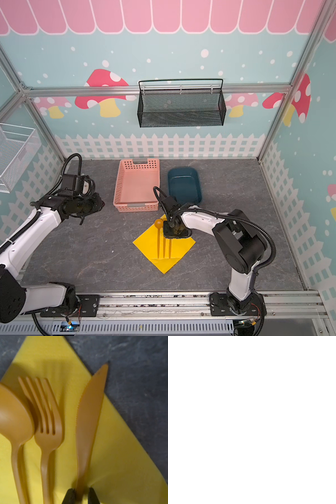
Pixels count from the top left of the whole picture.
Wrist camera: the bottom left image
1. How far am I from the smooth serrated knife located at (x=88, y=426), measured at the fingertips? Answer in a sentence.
The gap between the jaw tips and the smooth serrated knife located at (x=88, y=426) is about 5.7 cm.
